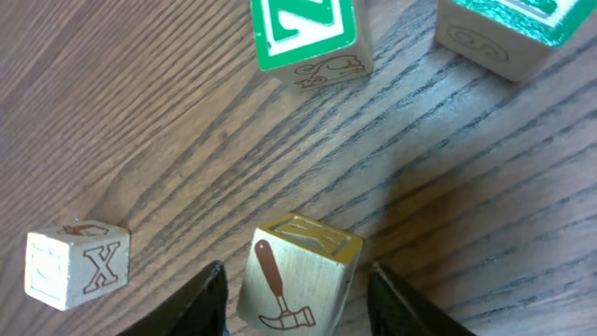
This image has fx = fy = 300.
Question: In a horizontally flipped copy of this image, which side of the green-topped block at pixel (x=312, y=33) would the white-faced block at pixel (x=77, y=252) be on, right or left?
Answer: right

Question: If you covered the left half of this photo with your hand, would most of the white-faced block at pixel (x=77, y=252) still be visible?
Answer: no

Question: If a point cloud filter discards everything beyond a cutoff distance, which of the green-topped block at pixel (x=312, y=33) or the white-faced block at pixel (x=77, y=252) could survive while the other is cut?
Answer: the green-topped block

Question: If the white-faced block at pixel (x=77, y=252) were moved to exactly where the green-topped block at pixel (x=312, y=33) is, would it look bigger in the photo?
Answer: yes

